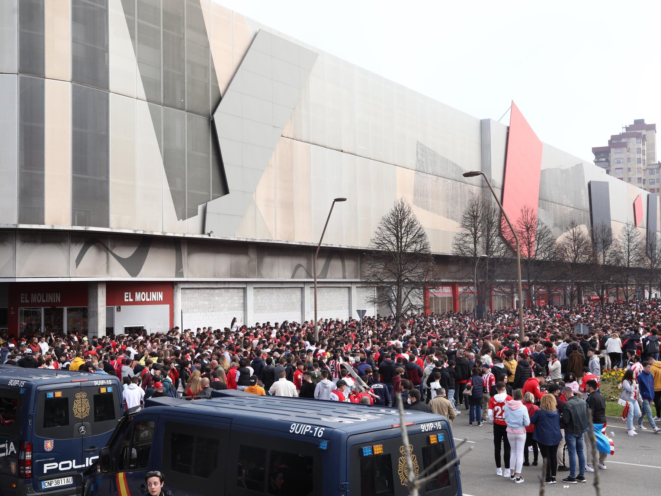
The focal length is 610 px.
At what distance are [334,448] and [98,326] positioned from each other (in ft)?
92.6

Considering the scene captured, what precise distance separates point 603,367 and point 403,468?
20.5 meters

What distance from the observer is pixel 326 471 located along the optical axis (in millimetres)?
5340

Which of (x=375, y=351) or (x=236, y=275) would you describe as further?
(x=236, y=275)

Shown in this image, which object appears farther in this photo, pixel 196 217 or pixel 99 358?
pixel 196 217

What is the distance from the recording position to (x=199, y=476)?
6487 millimetres

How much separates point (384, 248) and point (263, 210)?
30.3ft

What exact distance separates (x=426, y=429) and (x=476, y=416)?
417 inches

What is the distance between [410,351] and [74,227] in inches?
734

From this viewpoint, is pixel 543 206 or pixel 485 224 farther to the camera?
pixel 543 206

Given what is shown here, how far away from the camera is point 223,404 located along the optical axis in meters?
7.13

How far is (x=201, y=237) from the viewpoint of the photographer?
115 feet

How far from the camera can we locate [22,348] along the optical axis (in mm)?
20760

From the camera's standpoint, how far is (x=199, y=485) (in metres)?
6.47

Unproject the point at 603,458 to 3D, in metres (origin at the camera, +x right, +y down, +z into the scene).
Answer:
(5.29, 4.09, 11.95)

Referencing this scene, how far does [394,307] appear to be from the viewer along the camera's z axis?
157ft

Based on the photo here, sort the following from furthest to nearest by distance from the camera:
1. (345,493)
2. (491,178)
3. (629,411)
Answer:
(491,178), (629,411), (345,493)

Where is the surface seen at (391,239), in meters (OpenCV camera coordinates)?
(4.48, -0.60, 44.70)

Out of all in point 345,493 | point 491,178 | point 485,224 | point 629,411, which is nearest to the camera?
point 345,493

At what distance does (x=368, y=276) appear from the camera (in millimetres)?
46229

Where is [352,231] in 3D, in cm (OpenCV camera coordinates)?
(168, -128, 4677)

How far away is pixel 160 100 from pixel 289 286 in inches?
625

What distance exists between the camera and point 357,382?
1330 cm
